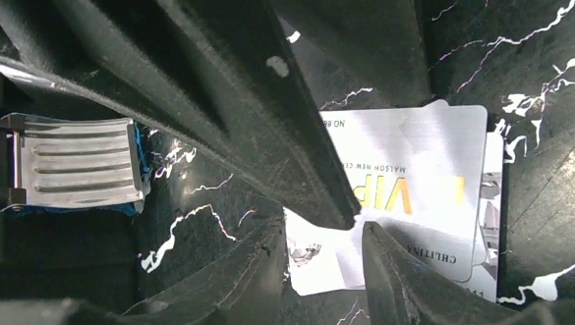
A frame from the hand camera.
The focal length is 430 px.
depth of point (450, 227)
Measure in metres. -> 0.131 metres
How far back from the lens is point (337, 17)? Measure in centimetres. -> 13.9 centimetres
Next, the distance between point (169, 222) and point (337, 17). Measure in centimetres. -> 19.2 centimetres
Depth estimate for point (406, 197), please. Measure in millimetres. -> 143 millimetres
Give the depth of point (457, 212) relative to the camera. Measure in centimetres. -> 13.0 centimetres
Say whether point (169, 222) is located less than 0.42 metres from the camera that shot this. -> Yes
